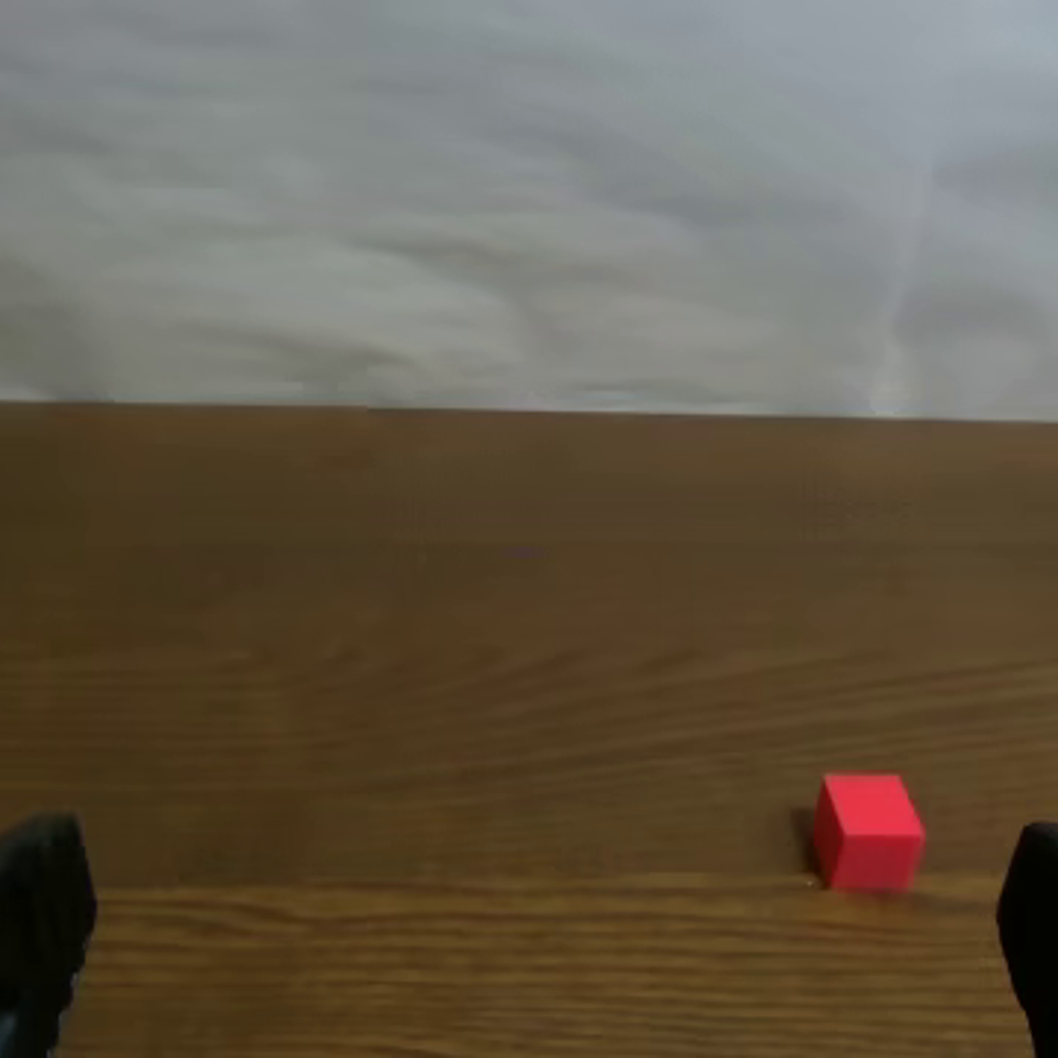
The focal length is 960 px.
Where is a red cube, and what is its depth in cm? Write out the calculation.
Pixel: (871, 836)
Edges: (869, 777), (869, 889)
Apparent size = 889 - 777 = 112 px
True size ≈ 3.5 cm
Distance from the camera = focal length · true size / apparent size = 960 · 3.5 / 112 = 30.0 cm
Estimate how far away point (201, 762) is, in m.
0.35
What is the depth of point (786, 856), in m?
0.32
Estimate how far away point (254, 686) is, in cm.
38.7
